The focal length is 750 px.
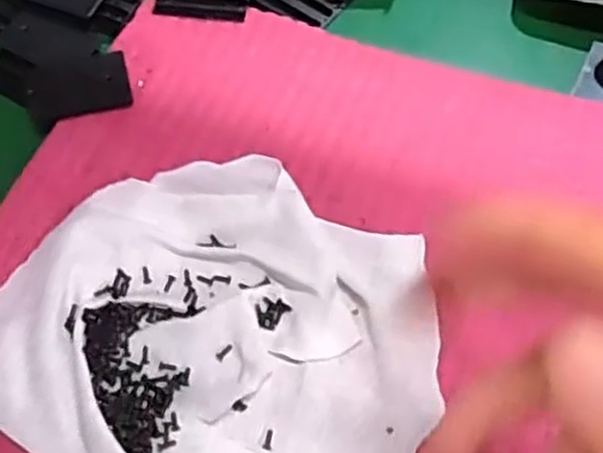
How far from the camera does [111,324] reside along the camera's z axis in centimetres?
33.3

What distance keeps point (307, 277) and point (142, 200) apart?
0.291 feet

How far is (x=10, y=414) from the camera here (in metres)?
0.312

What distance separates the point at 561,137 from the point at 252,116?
0.158 metres

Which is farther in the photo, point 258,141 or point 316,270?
point 258,141

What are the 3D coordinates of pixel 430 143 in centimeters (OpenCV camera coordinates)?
(6.6, -4.3, 39.3)

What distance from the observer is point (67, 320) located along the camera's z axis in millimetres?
332

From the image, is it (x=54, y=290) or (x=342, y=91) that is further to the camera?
(x=342, y=91)

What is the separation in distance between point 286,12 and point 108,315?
207 millimetres

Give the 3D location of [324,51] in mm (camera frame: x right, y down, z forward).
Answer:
(12, -98, 416)

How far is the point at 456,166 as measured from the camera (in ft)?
1.269

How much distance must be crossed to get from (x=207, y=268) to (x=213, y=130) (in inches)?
3.23

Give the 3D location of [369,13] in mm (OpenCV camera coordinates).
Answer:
(39, -125, 439)

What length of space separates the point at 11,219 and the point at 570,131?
0.935 ft

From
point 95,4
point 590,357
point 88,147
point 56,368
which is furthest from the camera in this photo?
point 95,4

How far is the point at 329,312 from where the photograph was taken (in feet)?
1.124

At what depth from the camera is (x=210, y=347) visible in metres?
0.331

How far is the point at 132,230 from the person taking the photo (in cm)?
35.2

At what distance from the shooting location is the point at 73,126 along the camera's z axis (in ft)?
1.250

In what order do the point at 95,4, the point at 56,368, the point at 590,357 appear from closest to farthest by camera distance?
1. the point at 590,357
2. the point at 56,368
3. the point at 95,4

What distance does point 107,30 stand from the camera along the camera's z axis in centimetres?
41.5

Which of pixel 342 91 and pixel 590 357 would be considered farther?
pixel 342 91

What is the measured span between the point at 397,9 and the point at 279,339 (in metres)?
0.219
